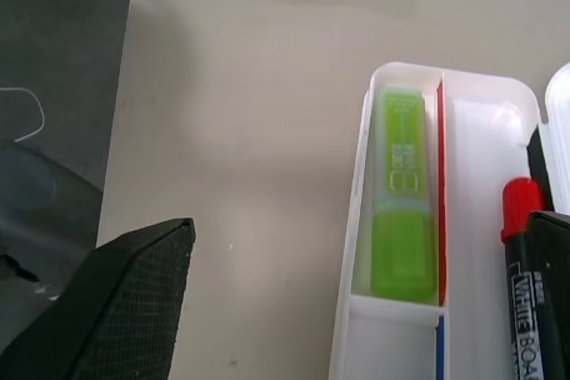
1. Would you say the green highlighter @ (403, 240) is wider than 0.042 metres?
No
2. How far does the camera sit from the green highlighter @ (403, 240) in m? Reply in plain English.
I'd say 0.201 metres.
